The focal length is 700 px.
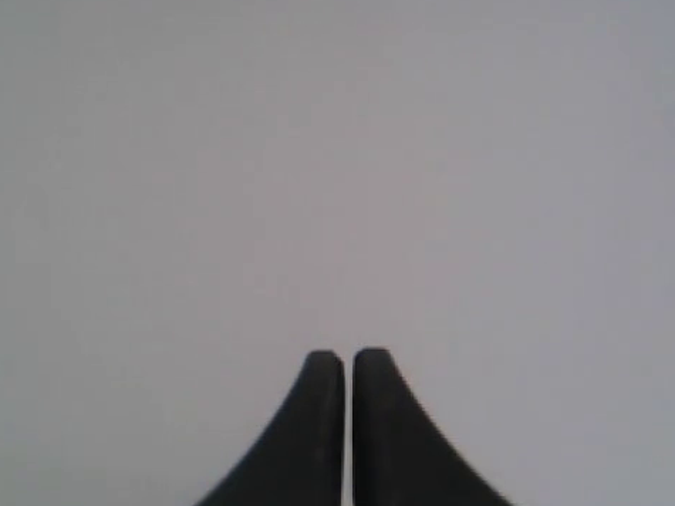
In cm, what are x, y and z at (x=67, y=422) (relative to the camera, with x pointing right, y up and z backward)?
(-31.1, -19.5, -83.5)

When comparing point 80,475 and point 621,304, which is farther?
point 80,475

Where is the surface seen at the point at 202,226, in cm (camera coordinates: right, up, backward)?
(-14.8, 2.9, -77.4)

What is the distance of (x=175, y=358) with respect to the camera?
2.615 ft

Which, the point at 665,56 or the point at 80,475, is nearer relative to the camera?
the point at 665,56

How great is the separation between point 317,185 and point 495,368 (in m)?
0.267

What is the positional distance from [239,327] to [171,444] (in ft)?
0.518

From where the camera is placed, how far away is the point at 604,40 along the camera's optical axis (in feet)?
2.250

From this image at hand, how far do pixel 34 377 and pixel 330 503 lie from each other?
33.35 inches

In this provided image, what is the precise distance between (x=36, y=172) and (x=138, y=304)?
0.191m

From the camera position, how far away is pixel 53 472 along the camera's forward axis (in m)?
0.850

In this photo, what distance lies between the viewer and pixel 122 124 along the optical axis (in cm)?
77.7

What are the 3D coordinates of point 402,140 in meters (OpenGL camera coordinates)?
(0.068, 0.118, -0.726)

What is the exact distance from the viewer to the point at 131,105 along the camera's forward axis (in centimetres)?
77.3

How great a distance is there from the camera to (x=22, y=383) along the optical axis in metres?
0.841

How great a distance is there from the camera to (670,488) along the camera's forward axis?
28.03 inches

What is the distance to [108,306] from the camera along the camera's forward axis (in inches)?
31.73

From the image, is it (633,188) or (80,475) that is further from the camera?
(80,475)

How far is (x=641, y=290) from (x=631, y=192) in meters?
0.099

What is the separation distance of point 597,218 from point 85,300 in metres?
0.565

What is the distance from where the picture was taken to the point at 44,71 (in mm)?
788
